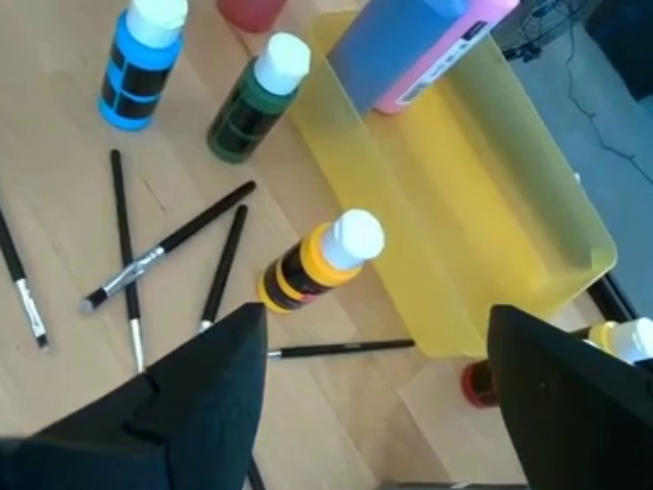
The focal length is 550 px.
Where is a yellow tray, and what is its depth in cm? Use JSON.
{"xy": [454, 168], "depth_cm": 48.1}
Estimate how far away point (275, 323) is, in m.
0.345
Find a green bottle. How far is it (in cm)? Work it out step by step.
Location: (255, 105)
Edge pixels: (237, 84), (282, 112)
Size in pixels = sqrt((282 - 237)^2 + (112 - 84)^2) = 53 px
Real size: about 3.1 cm
Distance = focal length * real size / size in pixels = 550 * 3.1 / 53 = 32.2 cm
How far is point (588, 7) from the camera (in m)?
1.714
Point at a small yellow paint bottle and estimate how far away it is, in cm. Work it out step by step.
Location: (319, 264)
Edge pixels: (304, 239), (338, 285)
Size in pixels = sqrt((338 - 304)^2 + (285 - 239)^2) = 57 px
Real size: about 3.1 cm
Distance = focal length * real size / size in pixels = 550 * 3.1 / 57 = 29.9 cm
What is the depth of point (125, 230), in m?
0.315
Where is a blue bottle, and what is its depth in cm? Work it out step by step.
Location: (145, 46)
Edge pixels: (111, 47), (173, 62)
Size in pixels = sqrt((173 - 111)^2 + (62 - 47)^2) = 64 px
Real size: about 3.3 cm
Distance = focal length * real size / size in pixels = 550 * 3.3 / 64 = 28.4 cm
